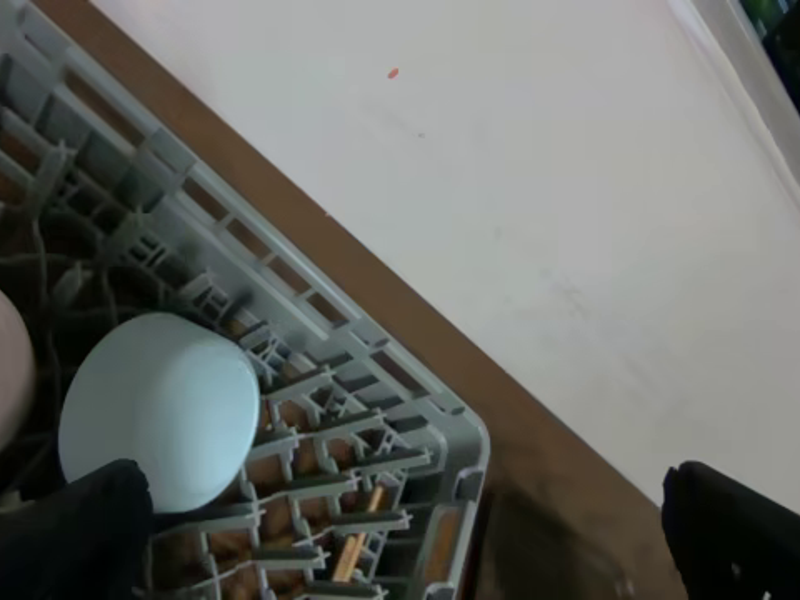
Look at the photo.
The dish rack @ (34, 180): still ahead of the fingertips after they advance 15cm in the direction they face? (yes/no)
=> Yes.
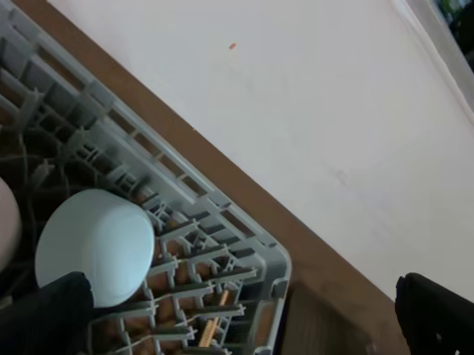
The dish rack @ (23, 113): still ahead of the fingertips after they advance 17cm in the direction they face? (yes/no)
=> Yes.
